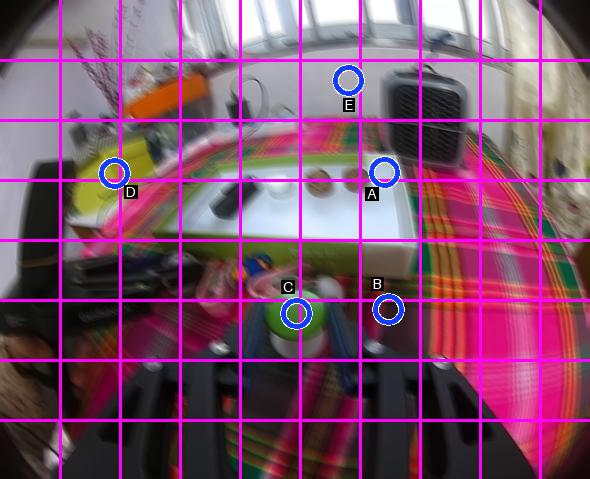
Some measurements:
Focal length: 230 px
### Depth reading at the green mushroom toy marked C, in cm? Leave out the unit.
11.8

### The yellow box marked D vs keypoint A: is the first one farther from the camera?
yes

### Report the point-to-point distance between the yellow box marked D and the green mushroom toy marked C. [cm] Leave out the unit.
51.1

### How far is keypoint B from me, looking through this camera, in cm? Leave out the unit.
14.1

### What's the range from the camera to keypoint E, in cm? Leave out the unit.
46.4

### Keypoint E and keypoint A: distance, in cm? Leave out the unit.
41.7

